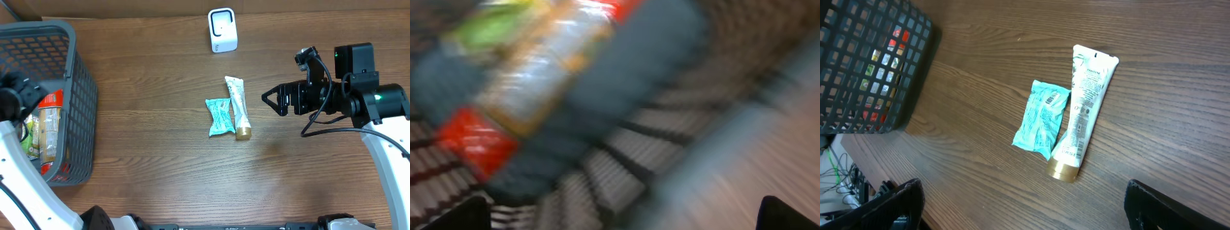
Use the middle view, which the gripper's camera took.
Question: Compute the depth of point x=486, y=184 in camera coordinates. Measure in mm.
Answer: The camera is 402 mm from point x=486, y=184.

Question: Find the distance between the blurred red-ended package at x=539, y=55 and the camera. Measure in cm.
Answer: Roughly 38.5 cm from the viewpoint.

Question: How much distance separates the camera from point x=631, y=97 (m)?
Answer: The depth is 0.437 m.

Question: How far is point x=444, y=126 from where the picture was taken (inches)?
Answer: Close to 15.9 in.

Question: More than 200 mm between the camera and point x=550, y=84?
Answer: Yes.

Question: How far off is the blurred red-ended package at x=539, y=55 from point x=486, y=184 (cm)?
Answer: I get 16.6 cm.

